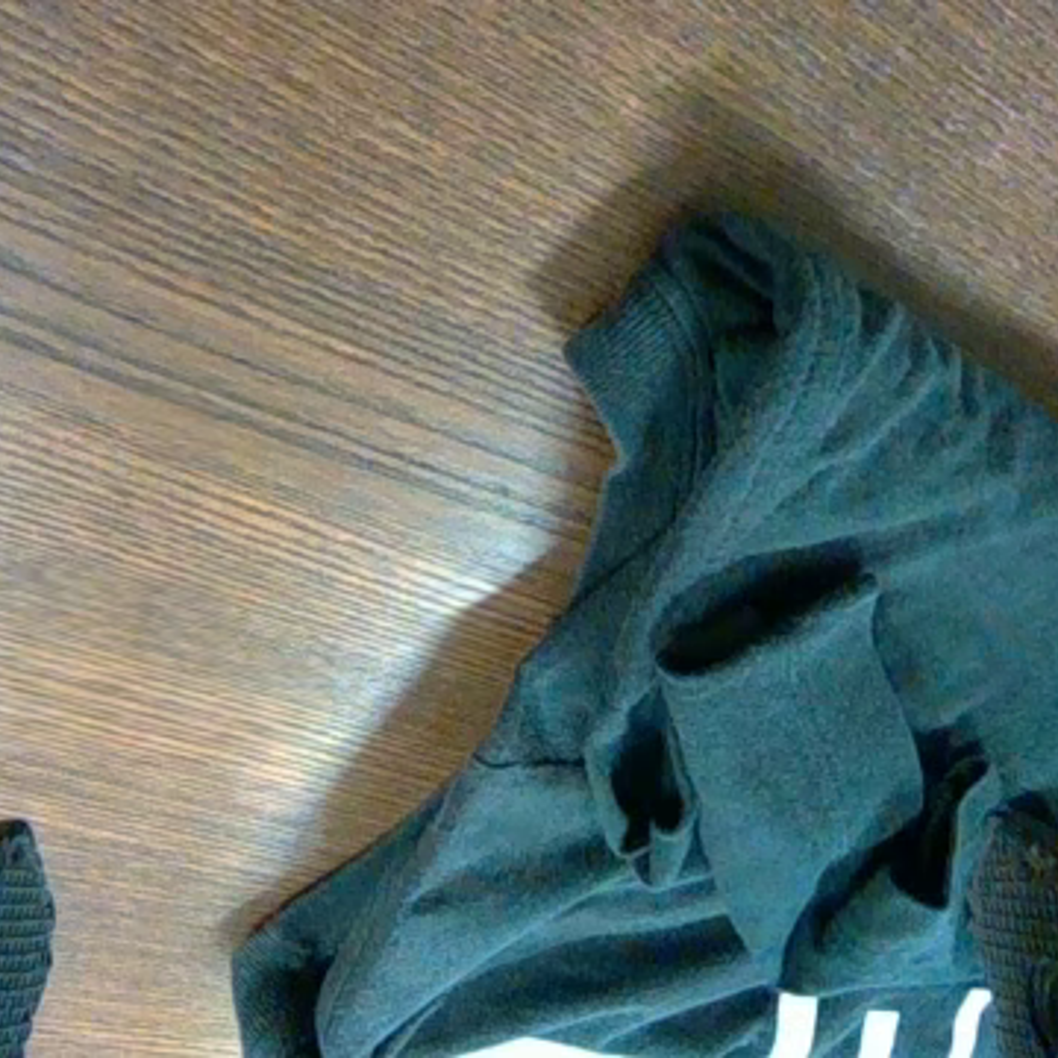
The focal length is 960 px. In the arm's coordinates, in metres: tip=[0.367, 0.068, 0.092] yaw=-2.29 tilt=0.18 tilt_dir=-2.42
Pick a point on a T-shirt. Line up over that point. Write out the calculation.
T-shirt: pixel (903, 627)
Spot straight below the gripper: (421, 462)
Offset right in the image ~ 0.104 m
Offset up in the image ~ -0.041 m
Image right, in the arm's axes = (cos(yaw), sin(yaw)) = (cos(-2.29), sin(-2.29)) = (-0.659, -0.752)
Image up, in the arm's axes = (-sin(yaw), cos(yaw)) = (0.752, -0.659)
Move = offset right * image right + offset up * image up = 0.104 * (-0.659, -0.752) + (-0.041) * (0.752, -0.659) = (-0.099, -0.051) m
Goal = tip + move = (0.367, 0.068) + (-0.099, -0.051) = (0.268, 0.017) m
Distance to move = sqrt((-0.099)**2 + (-0.051)**2) = 0.111 m
Lined up before moving (within 0.02 m)? 0.111 >= 0.02, so no
